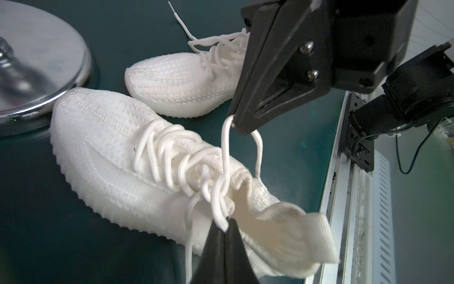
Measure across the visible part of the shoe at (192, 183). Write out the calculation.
Real span ≈ 21.9 cm
Edge pixels: (66, 92), (314, 272)
Apparent span = √((314 - 66)² + (272 - 92)²) = 306 px
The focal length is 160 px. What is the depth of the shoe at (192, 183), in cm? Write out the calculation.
Depth = focal length · real span / apparent span = 160 · 21.9 / 306 = 11.5 cm
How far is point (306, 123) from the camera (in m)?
0.297
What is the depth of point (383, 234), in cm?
24.3
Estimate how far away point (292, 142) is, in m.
0.262
